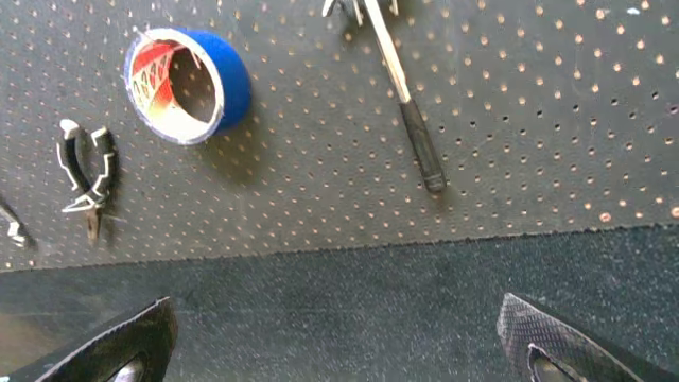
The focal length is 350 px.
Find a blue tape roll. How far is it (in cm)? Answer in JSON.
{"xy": [175, 125], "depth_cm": 33.0}
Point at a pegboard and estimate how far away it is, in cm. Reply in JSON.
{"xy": [543, 77], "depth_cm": 26.7}
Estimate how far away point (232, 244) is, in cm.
41.9
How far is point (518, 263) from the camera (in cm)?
30.8
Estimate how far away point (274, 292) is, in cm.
35.9
